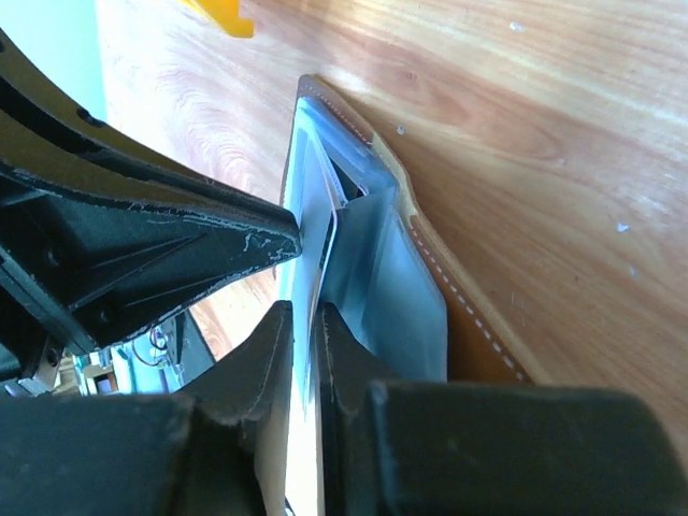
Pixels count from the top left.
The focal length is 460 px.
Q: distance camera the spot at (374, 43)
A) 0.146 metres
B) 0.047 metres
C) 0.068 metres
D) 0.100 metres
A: A
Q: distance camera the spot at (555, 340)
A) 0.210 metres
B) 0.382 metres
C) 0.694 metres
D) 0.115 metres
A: D
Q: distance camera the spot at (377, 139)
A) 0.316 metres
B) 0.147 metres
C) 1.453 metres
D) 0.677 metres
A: B
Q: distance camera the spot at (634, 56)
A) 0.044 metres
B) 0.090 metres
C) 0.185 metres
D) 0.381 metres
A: B
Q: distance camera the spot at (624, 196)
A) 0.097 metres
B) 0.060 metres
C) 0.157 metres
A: A
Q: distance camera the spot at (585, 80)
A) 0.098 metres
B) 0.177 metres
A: A
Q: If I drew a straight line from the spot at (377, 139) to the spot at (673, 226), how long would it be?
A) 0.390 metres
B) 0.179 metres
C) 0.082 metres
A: C
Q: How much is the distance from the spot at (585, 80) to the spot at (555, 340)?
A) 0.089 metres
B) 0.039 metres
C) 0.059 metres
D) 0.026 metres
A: C
